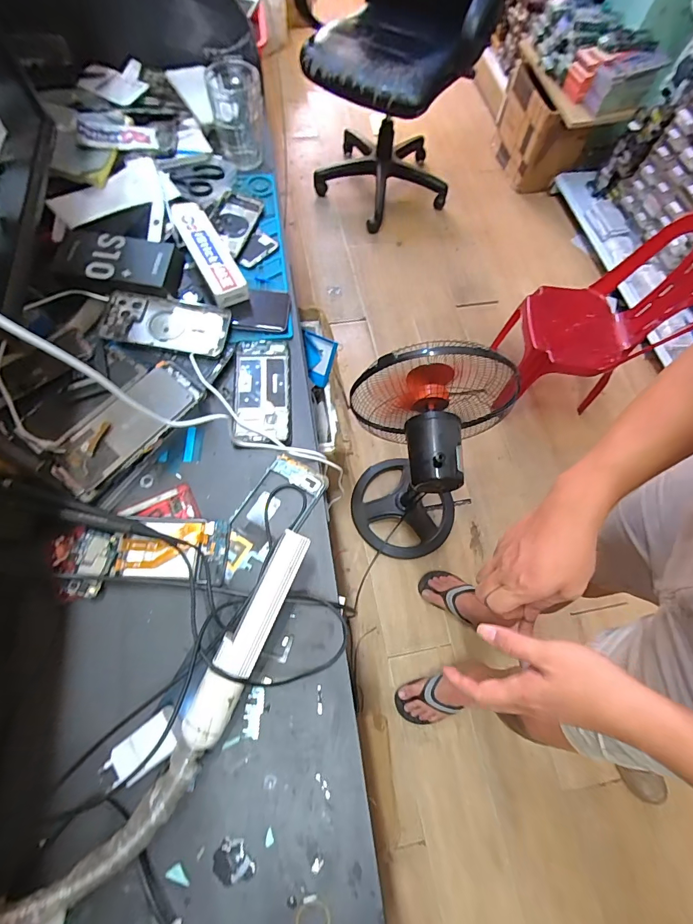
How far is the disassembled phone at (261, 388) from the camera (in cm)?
52.5
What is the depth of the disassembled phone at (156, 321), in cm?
53.7
